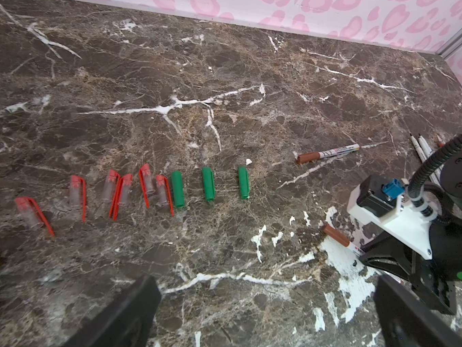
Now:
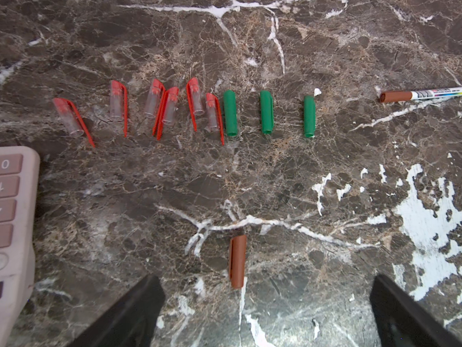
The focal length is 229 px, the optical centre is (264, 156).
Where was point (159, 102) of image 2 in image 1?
[115, 188]
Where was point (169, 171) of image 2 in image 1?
[125, 246]
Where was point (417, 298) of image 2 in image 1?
[347, 319]
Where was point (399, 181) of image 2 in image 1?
[320, 222]
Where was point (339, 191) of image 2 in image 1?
[274, 239]
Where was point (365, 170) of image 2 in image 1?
[292, 218]
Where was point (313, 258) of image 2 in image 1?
[258, 301]
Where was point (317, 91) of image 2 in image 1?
[248, 161]
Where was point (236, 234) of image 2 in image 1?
[189, 293]
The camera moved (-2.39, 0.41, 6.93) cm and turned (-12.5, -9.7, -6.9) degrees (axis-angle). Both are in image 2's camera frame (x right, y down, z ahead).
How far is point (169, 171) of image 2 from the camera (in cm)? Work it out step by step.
Match in image 1: (125, 246)
Lens distortion: small, but non-square pixels can throw off triangulation
Depth: about 21.7 cm
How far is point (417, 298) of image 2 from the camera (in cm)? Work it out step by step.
Match in image 1: (347, 319)
Lens distortion: small, but non-square pixels can throw off triangulation
Depth: about 24.5 cm
